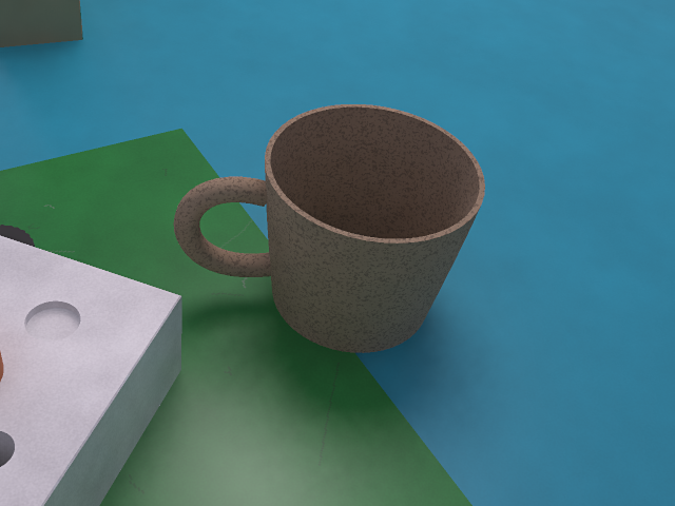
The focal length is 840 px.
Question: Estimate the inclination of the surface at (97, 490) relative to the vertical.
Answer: 0 deg

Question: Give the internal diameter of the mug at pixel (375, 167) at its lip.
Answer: 8 cm

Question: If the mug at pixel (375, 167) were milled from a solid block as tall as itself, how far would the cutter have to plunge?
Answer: 6 cm

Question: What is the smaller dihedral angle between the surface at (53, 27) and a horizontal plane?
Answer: 90 deg

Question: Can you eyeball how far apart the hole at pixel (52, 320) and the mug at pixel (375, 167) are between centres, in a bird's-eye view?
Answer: 13 cm

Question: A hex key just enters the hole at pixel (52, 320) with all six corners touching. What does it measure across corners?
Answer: 2 cm

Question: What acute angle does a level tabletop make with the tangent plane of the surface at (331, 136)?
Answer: 84 deg

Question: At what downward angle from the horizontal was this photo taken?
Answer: 43 deg

